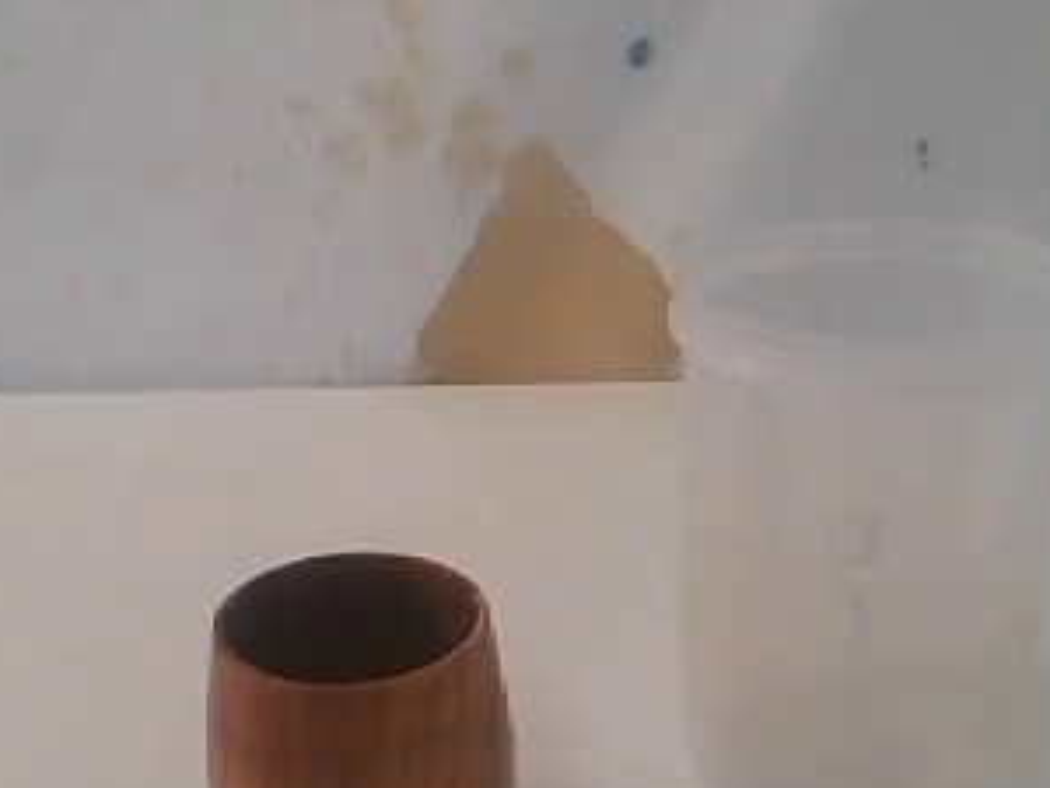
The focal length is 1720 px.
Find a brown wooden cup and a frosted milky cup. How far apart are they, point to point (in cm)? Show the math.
Brown wooden cup: at (358, 726), depth ≈ 36.7 cm
Frosted milky cup: at (876, 530), depth ≈ 39.0 cm
Gap in the image plane ≈ 12.4 cm
Depth gap = 39.0 - 36.7 = 2.3 cm
Straight-line distance = sqrt(gap in the image plane^2 + depth gap^2) = sqrt(12.4^2 + 2.3^2) = 12.6 cm
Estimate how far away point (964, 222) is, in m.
0.731
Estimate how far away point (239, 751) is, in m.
0.383
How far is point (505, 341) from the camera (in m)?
0.773
